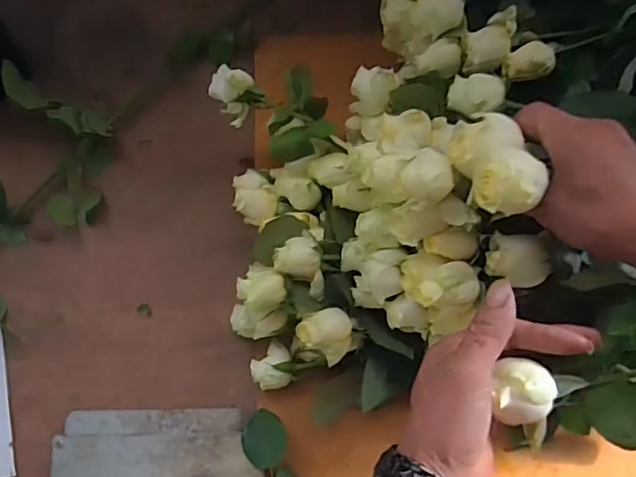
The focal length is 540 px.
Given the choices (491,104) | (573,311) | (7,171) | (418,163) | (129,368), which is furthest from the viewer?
(7,171)

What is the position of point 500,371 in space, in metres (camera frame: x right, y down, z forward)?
(0.112, 0.085, 0.347)

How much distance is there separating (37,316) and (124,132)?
0.23m

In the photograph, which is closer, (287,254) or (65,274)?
(287,254)

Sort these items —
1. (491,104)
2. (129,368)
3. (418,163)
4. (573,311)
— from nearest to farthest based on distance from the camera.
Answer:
(418,163) < (573,311) < (491,104) < (129,368)

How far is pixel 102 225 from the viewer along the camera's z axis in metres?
0.61

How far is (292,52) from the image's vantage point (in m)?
0.70

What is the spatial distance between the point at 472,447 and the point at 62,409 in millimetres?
428

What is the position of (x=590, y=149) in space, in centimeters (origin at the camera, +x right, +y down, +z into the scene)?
(16.8, -5.3, 37.2)

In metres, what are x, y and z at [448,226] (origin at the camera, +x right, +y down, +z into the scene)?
(0.097, -0.006, 0.435)

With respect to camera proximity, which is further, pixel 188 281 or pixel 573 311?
pixel 188 281

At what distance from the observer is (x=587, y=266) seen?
44.1cm

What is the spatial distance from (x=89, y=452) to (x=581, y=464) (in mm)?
502

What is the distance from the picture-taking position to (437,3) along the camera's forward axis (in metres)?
0.57

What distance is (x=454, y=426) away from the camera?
1.018 ft

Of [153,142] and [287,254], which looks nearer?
[287,254]

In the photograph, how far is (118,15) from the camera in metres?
0.68

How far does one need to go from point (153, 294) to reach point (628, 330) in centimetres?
45.1

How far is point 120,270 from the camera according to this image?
602mm

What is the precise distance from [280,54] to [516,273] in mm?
416

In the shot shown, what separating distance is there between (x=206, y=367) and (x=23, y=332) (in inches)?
8.13

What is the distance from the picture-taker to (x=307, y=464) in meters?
0.54

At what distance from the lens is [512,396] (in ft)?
1.11
